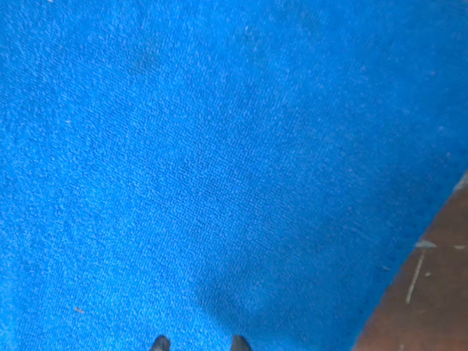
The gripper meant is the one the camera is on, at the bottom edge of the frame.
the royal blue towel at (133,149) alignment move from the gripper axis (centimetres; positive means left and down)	[2.5, -5.2]
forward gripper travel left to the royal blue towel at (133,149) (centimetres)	4.9
